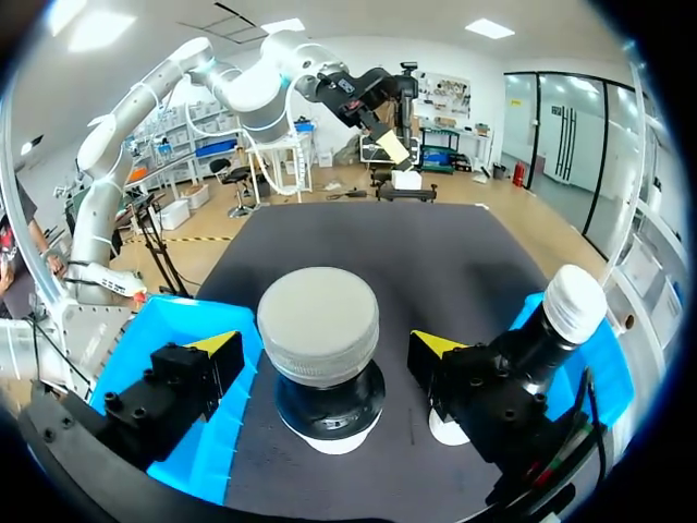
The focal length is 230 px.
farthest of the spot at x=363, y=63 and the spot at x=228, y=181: The spot at x=363, y=63.
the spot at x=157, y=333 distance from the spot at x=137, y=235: 10.0 feet.
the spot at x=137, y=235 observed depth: 7.1 feet.
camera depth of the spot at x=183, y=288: 4.1 feet.
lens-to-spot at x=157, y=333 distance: 0.8 feet.
